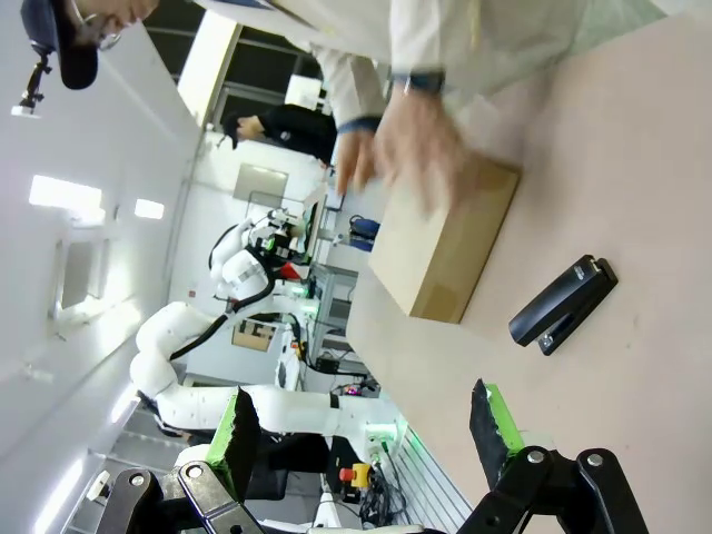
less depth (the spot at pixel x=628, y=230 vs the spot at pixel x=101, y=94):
spot at pixel x=628, y=230
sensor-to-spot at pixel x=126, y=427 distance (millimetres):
4084
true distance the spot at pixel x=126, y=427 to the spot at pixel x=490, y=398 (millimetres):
5164
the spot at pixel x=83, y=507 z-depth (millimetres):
2604
